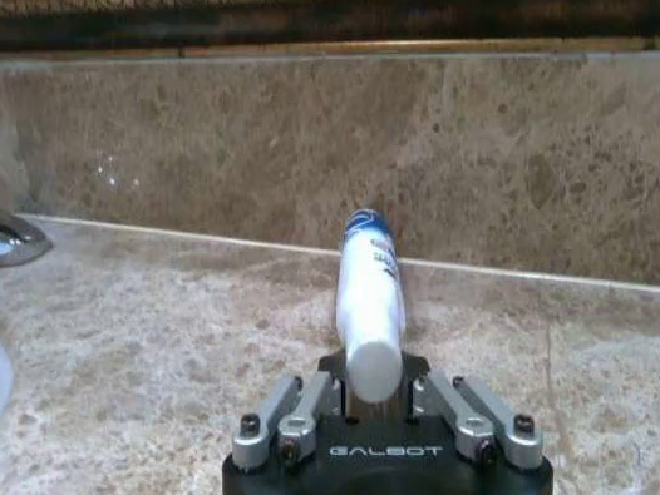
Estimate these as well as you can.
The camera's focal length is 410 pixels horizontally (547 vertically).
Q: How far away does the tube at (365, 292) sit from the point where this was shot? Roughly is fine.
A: Depth: 22 centimetres.
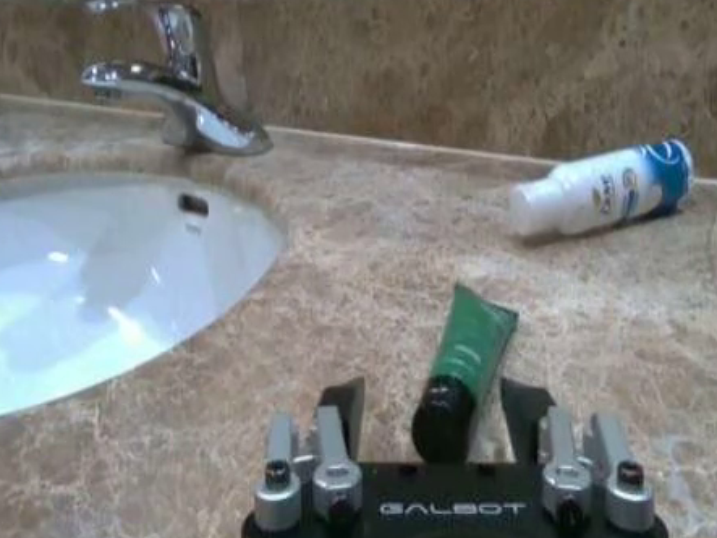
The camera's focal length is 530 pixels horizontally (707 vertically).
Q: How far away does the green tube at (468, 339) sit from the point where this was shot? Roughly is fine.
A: Depth: 24 centimetres.
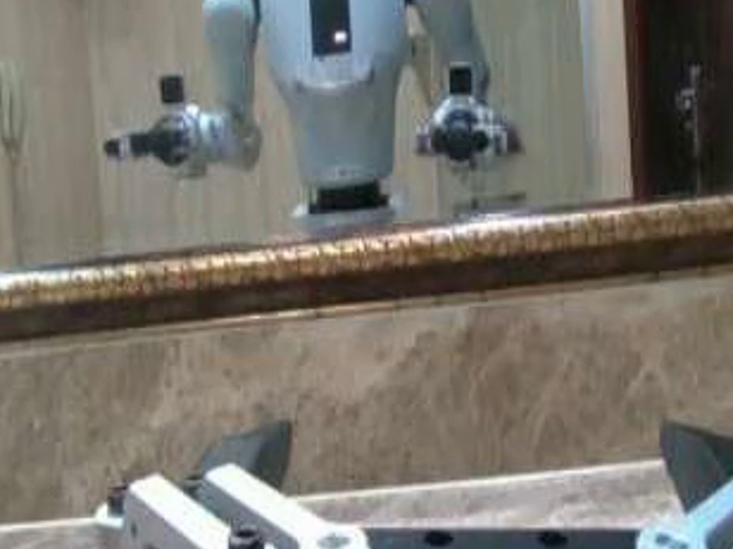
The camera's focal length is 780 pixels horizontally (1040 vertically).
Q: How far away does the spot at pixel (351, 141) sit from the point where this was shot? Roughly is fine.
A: Depth: 145 centimetres.
